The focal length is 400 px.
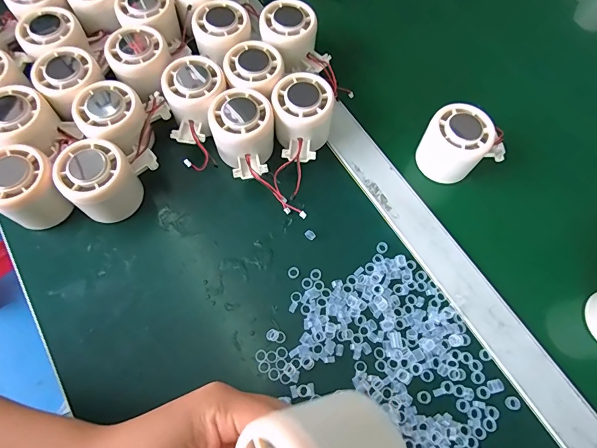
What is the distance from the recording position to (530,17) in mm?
634

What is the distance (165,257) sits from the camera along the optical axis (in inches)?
13.59

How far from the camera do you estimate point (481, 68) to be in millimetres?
663

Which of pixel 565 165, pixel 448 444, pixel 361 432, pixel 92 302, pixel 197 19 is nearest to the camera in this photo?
pixel 361 432

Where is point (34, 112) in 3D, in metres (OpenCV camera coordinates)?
(-0.221, -0.093, 0.331)

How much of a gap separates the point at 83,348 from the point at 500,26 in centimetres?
73.6

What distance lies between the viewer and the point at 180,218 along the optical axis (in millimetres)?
361

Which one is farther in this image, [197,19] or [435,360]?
[197,19]

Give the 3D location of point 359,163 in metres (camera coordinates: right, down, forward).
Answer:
(0.060, -0.059, 0.386)

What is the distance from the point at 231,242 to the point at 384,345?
156 millimetres

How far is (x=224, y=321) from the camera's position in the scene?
327mm

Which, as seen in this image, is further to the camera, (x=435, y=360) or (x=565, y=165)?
(x=565, y=165)

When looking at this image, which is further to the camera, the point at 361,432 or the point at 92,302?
the point at 92,302

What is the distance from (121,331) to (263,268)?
0.12 metres

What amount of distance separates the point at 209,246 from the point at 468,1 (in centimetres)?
62.8

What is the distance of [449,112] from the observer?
354 mm

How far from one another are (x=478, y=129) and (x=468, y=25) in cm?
42.8

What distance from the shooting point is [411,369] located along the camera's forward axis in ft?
1.03

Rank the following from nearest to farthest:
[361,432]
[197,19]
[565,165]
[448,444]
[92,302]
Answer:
[361,432] < [448,444] < [92,302] < [197,19] < [565,165]

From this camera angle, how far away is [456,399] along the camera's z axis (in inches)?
12.13

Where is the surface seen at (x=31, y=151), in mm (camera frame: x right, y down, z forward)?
(-214, -58, 317)

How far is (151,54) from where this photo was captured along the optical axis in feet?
1.17

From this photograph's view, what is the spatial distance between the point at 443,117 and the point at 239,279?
0.23 meters
